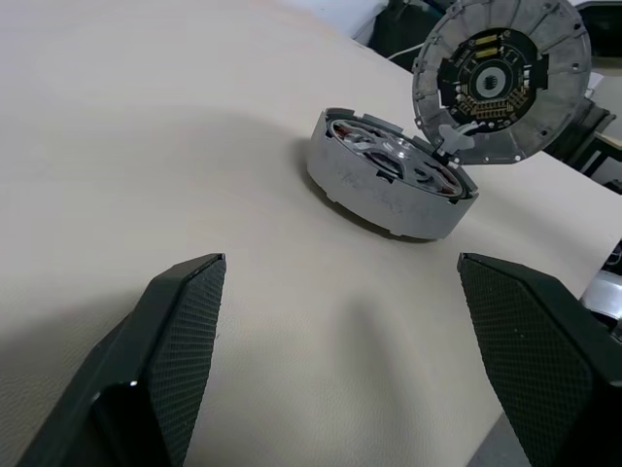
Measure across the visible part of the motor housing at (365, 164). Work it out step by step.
Real size ≈ 9.4 cm
Edges: (311, 135), (462, 217)
Size in the image = √((462 - 311)² + (217 - 135)²) = 172 px
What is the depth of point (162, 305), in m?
0.067
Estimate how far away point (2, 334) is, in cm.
9.4
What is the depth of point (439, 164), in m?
0.230
